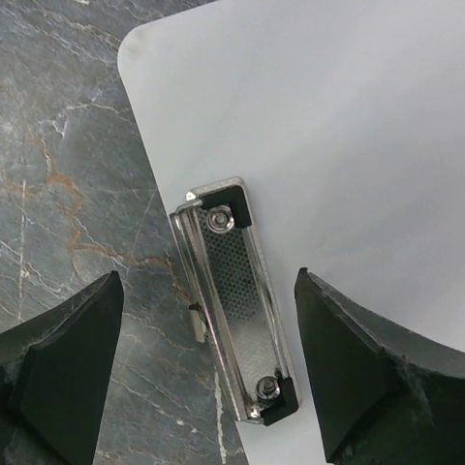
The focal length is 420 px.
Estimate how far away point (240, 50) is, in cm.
14.6
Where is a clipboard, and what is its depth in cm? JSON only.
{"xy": [434, 166], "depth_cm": 15.6}
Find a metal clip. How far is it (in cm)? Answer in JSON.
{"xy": [231, 291], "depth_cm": 16.1}
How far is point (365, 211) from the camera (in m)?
0.159
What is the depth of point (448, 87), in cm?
15.0
